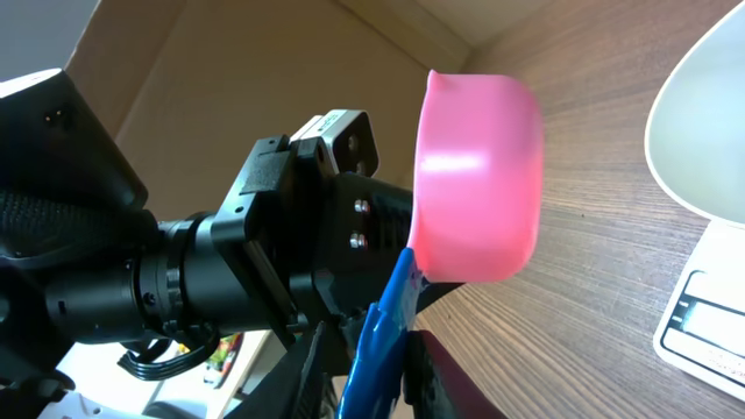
The pink scoop at [480, 139] measures 36 millimetres across.
End to end, the pink scoop at [480, 139] spans about 66 millimetres.
Of the scale at [694, 135] and the pink scoop at [480, 139], the camera is closer to the pink scoop.
